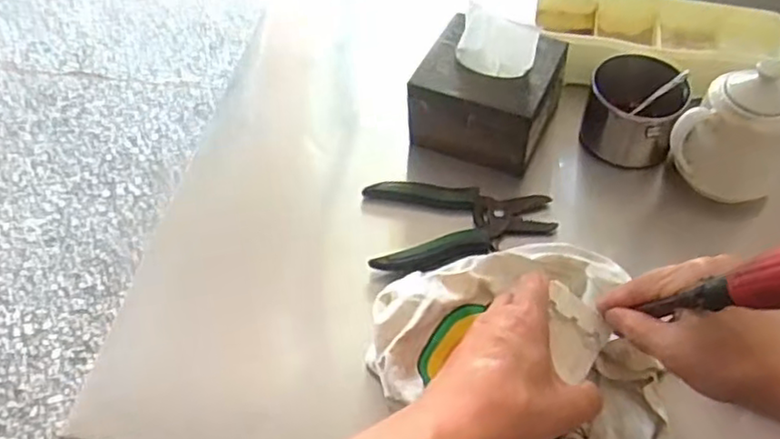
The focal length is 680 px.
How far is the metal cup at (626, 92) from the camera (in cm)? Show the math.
Edge pixels: (635, 54), (635, 169)
True span ≈ 11.1 cm
Apparent span = 169 − 54 = 115 px
Depth = focal length × true span / apparent span = 680 × 11.1 / 115 = 65.6 cm
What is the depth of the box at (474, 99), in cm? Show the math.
Edge pixels: (413, 73), (554, 115)
True span ≈ 13.6 cm
Apparent span = √((554 − 413)² + (115 − 73)²) = 147 px
Depth = focal length × true span / apparent span = 680 × 13.6 / 147 = 62.9 cm
